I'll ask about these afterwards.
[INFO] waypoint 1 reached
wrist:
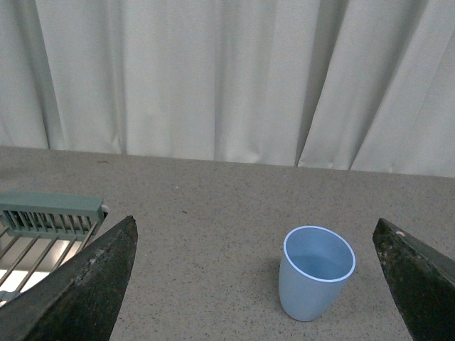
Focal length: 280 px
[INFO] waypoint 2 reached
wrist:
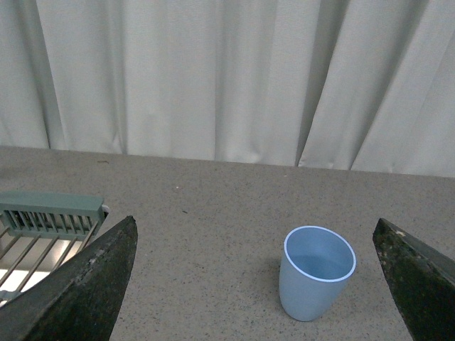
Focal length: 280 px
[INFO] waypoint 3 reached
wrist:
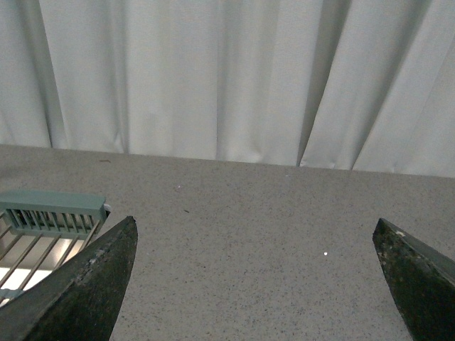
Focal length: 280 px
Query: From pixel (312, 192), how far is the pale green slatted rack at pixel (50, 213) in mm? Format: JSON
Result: {"value_mm": 484}
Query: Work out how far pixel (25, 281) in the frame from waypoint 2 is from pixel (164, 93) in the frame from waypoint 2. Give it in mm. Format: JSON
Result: {"value_mm": 399}
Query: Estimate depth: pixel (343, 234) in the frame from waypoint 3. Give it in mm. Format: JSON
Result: {"value_mm": 489}
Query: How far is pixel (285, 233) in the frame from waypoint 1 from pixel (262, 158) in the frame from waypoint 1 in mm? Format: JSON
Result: {"value_mm": 220}
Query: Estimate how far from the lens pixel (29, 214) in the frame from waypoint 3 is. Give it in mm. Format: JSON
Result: {"value_mm": 488}
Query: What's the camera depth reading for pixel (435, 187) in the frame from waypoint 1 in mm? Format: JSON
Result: {"value_mm": 634}
